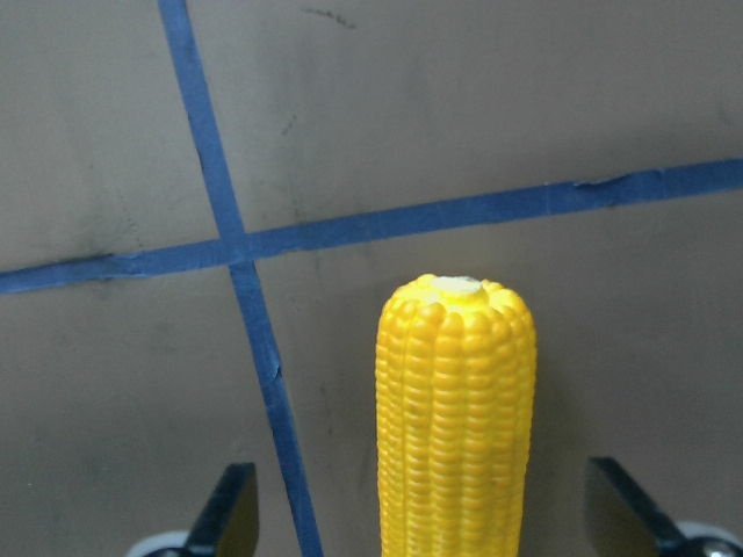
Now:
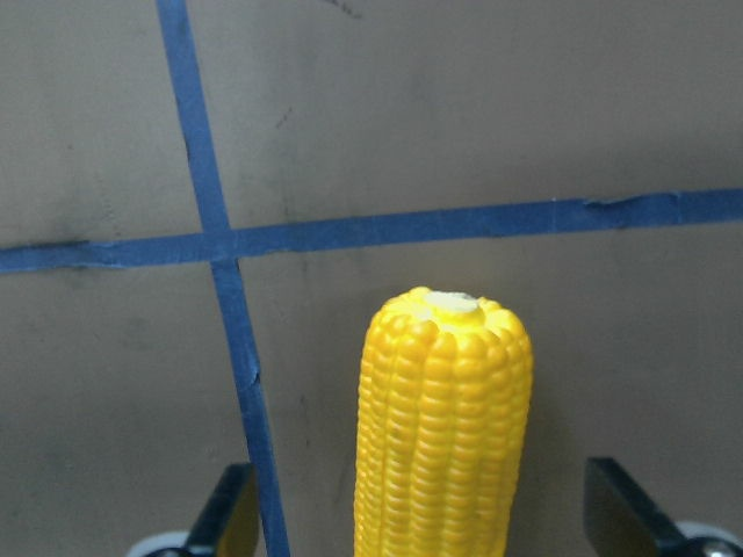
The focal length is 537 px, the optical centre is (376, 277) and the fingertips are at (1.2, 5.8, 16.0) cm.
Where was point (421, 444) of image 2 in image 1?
[436, 417]
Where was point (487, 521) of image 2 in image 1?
[503, 487]
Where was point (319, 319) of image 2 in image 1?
[334, 312]
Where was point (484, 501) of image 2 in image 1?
[499, 468]
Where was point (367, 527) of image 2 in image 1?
[391, 502]
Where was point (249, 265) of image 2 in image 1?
[264, 265]
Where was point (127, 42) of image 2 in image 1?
[139, 65]
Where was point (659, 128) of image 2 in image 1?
[641, 110]
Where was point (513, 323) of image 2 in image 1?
[515, 300]
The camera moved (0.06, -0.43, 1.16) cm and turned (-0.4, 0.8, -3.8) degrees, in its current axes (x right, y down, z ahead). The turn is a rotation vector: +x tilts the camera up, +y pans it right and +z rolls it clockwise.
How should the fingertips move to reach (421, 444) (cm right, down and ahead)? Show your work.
Match in image 1: (436, 417)
Lens distortion: small
Without the rotation = (436, 417) rotated by (0.4, -0.8, 3.8) degrees = (419, 416)
Disparity in y = 416 − 444 = -28 px
Pixels from centre = 416 − 277 = 139 px
Depth = (focal length × move down − pixels from centre × move ahead) / disparity = (537 × (-0.43) − 139 × 1.16) / (-28) = (-230.91 − 161.24) / (-28) = -392.15 / (-28) = 14.0 cm
Right of the camera = (x − centre x) × depth / focal length = (421 − 376) × 14.0 / 537 = 1.2 cm
Down from the camera = (y − centre y) × depth / focal length = (444 − 277) × 14.0 / 537 = 4.4 cm
Offset = (right, down, depth) − fingertips = (1.2, 4.4, 14.0) − (1.2, 5.8, 16.0) = (0.0, -1.4, -2.0) cm
Between the fingers? maybe
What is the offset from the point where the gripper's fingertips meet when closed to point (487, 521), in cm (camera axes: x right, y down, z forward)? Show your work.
Match in image 1: (503, 487)
Lens distortion: small
Without the rotation = (503, 487) rotated by (0.4, -0.8, 3.8) degrees = (481, 490)
Disparity in y = 490 − 521 = -31 px
Pixels from centre = 490 − 277 = 213 px
Depth = (focal length × move down − pixels from centre × move ahead) / disparity = (537 × (-0.43) − 213 × 1.16) / (-31) = (-230.91 − 247.08) / (-31) = -477.99 / (-31) = 15.4 cm
Right of the camera = (x − centre x) × depth / focal length = (487 − 376) × 15.4 / 537 = 3.2 cm
Down from the camera = (y − centre y) × depth / focal length = (521 − 277) × 15.4 / 537 = 7.0 cm
Offset = (right, down, depth) − fingertips = (3.2, 7.0, 15.4) − (1.2, 5.8, 16.0) = (2.0, 1.2, -0.6) cm
Between the fingers? maybe
